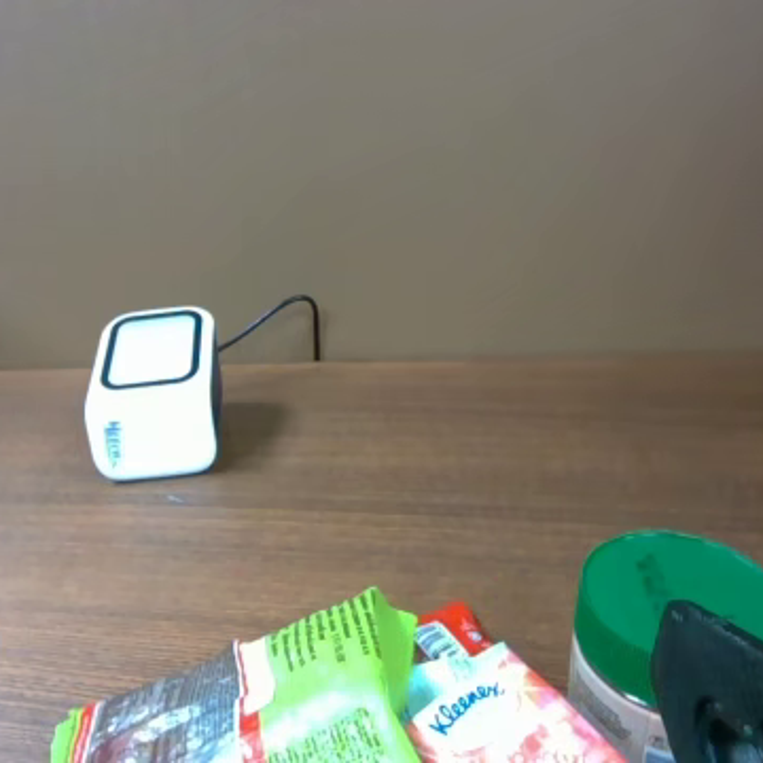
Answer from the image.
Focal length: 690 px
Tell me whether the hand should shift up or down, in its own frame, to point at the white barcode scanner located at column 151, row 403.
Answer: down
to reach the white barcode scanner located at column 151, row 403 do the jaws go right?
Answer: no
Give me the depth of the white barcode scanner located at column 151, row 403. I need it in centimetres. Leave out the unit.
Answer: 47.0
